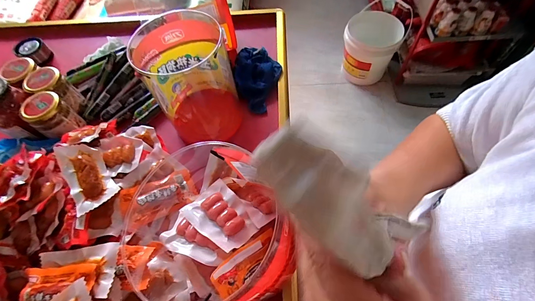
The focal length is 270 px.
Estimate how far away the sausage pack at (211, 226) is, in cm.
35.0
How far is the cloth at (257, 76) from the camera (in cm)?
55.4
